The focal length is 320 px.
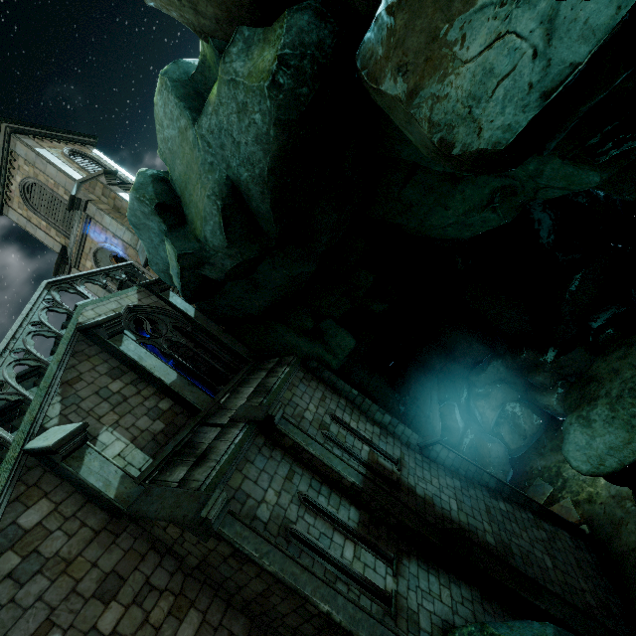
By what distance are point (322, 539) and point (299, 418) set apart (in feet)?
11.4

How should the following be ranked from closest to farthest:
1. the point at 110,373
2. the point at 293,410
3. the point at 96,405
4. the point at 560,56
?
the point at 560,56
the point at 96,405
the point at 110,373
the point at 293,410

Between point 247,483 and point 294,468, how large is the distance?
1511 mm

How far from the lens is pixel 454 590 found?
28.0 feet

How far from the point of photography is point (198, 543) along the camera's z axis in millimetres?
6336

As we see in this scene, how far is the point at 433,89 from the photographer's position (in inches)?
170

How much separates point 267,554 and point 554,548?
11.6 meters

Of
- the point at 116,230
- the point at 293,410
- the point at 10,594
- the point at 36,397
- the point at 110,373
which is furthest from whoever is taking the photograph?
the point at 116,230

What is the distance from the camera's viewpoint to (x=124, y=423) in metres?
8.29

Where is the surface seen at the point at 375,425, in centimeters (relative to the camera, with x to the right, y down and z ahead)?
(223, 421, 1241)

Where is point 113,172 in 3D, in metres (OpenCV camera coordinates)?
(-10.84, -7.73, 16.88)

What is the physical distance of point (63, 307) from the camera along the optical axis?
980cm

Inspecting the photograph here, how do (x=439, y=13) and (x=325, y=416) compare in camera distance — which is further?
(x=325, y=416)

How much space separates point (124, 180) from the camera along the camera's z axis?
2002cm

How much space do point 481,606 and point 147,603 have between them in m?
8.33

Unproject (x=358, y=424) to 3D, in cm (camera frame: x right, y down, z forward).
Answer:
(150, 399, 1188)

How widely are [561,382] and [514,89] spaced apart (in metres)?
18.6

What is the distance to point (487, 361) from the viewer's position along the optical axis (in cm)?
1970

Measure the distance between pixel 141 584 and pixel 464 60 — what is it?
10.1 metres

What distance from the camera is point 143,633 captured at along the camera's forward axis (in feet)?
18.6

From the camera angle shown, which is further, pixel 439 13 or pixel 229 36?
pixel 229 36

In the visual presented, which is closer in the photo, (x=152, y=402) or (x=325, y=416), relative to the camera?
(x=152, y=402)

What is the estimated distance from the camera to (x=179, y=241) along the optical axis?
8.41 meters
